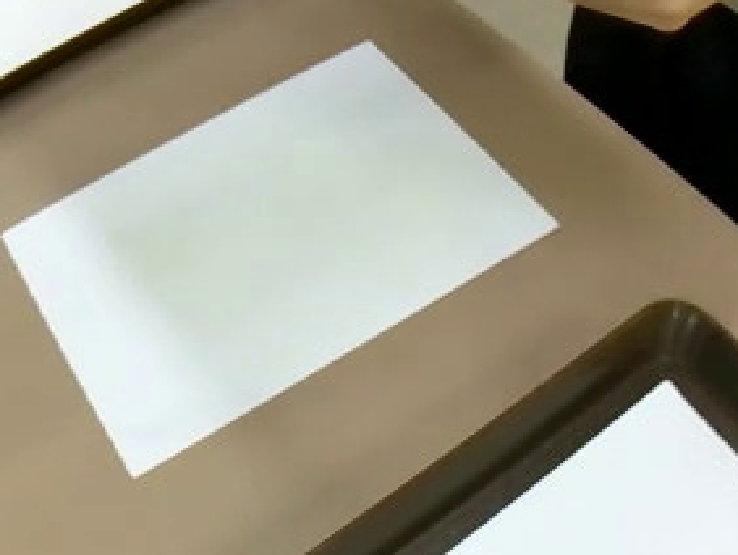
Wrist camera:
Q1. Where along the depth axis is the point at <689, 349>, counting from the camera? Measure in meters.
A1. The point at <689, 349> sits about 0.504 meters away.

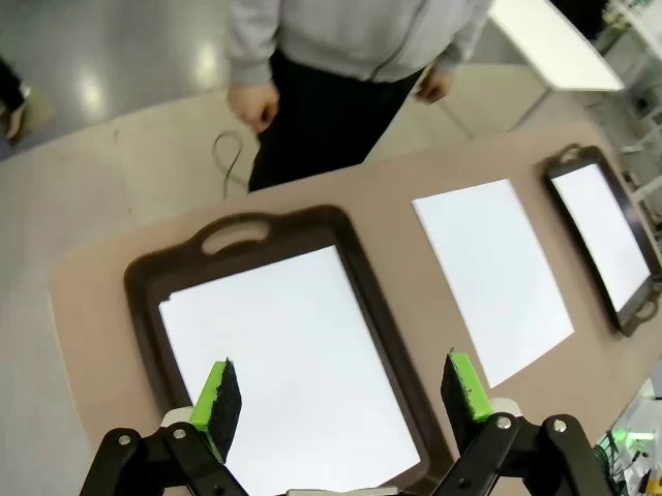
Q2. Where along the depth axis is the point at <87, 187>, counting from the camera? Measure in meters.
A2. The point at <87, 187> sits about 1.339 meters away.

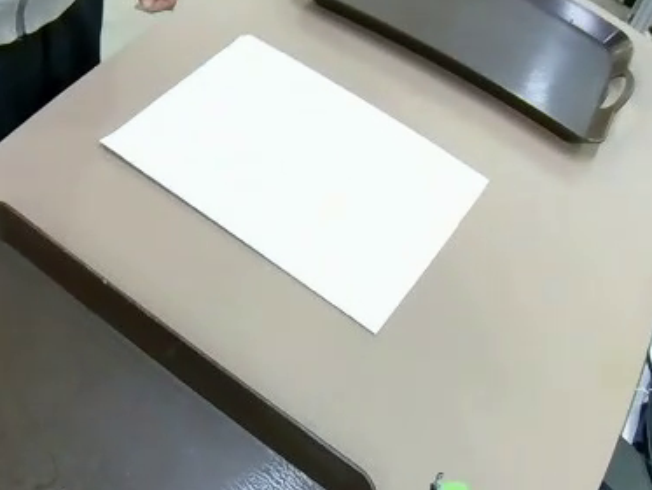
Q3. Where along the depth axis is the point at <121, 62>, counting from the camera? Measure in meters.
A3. The point at <121, 62> sits about 0.606 meters away.

